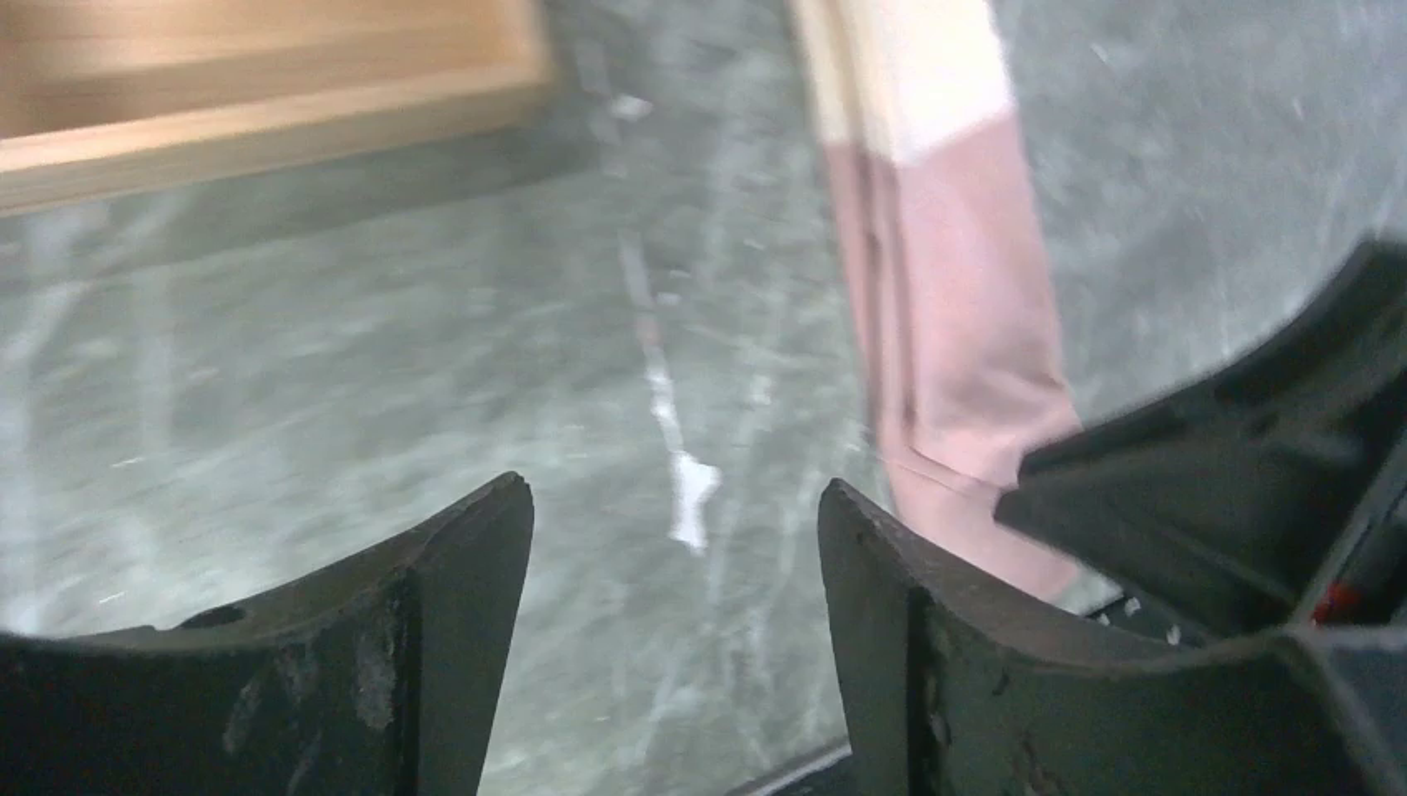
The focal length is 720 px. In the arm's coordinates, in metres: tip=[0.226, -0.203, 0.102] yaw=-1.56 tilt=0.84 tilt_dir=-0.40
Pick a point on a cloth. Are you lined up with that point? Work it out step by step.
Cloth: at (911, 90)
Where the gripper would land if it went straight down: (568, 420)
Gap right in the image ~ 0.123 m
Gap up in the image ~ 0.116 m
Image right, in the arm's axes = (cos(yaw), sin(yaw)) = (cos(-1.56), sin(-1.56)) = (0.011, -1.000)
Image up, in the arm's axes = (-sin(yaw), cos(yaw)) = (1.000, 0.011)
Move = gap right * image right + gap up * image up = 0.123 * (0.011, -1.000) + 0.116 * (1.000, 0.011) = (0.117, -0.122) m
New position = tip + move = (0.226, -0.203) + (0.117, -0.122) = (0.343, -0.325) m
Length of the move = sqrt(0.117**2 + (-0.122)**2) = 0.169 m
Lined up (within 0.02 m)? 0.169 >= 0.02, so no
